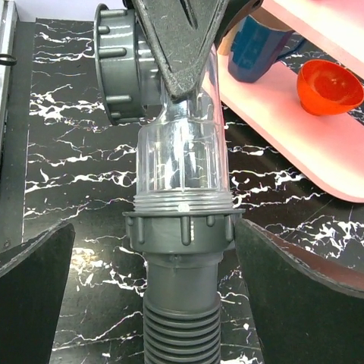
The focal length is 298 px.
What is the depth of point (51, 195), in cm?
39.8
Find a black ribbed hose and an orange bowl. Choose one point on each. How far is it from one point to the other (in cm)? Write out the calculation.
Black ribbed hose: pixel (183, 327), depth: about 15.1 cm
Orange bowl: pixel (328, 86), depth: about 51.6 cm
Gap across the image: about 38.0 cm
Depth gap = 51.6 - 15.1 = 36.5 cm
Distance = sqrt(gap across the image^2 + depth gap^2) = sqrt(38.0^2 + 36.5^2) = 52.7 cm
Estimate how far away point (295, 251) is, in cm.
9.8
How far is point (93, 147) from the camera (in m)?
0.45
